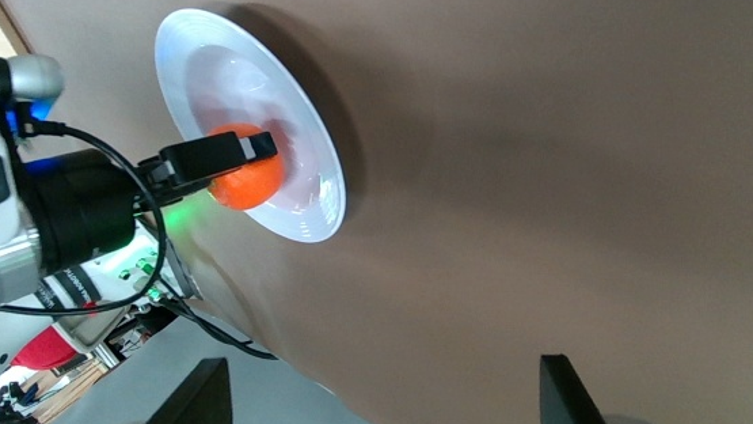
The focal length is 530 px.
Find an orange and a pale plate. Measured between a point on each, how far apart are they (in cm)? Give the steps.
Orange: at (244, 189), depth ≈ 43.8 cm
Pale plate: at (220, 78), depth ≈ 45.1 cm
Difference in the image plane ≈ 9.9 cm
Depth difference = 45.1 - 43.8 = 1.3 cm
Distance = √(difference in the image plane² + depth difference²) = √(9.9² + 1.3²) = 10.0 cm
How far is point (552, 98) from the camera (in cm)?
28.6
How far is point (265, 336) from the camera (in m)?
0.853
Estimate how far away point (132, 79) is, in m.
0.603
